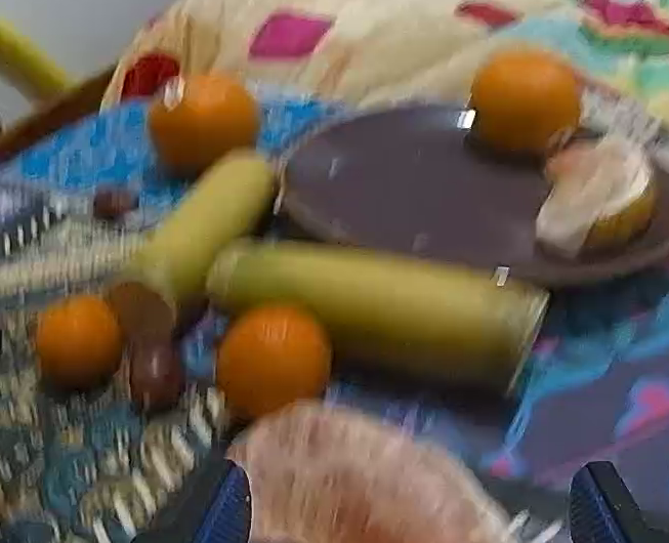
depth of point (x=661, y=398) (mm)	195
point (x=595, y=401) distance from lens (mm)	198
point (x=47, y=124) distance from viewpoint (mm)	753
